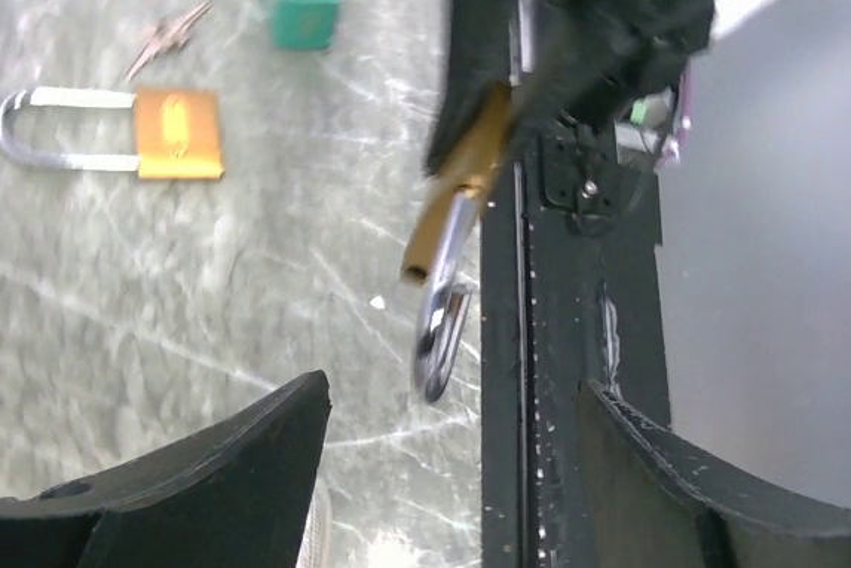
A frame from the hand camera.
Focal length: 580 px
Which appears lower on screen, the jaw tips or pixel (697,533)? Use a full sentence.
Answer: Pixel (697,533) is lower in the photo.
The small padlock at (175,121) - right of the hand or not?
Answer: no
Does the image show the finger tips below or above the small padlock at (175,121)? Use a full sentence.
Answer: In the image, the finger tips are below the small padlock at (175,121).
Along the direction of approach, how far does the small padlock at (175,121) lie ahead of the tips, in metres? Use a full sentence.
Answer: Ignoring sideways offset, the small padlock at (175,121) is ahead of the fingertips along the gripper's axis by 0.227 m.
